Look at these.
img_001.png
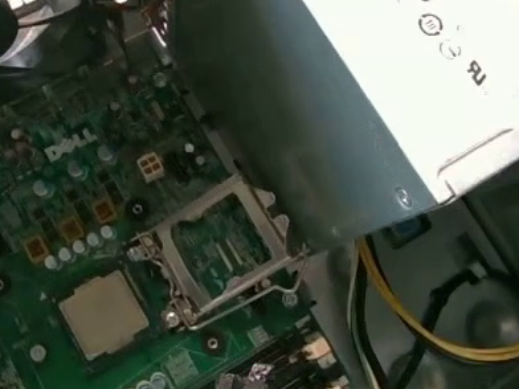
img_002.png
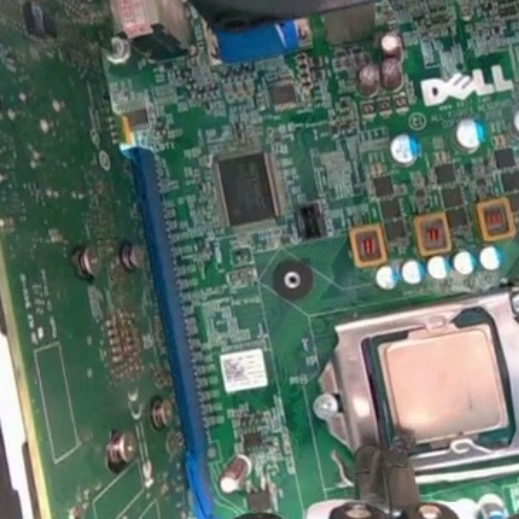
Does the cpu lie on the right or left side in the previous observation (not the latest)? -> left
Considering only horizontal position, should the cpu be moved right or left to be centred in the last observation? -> left
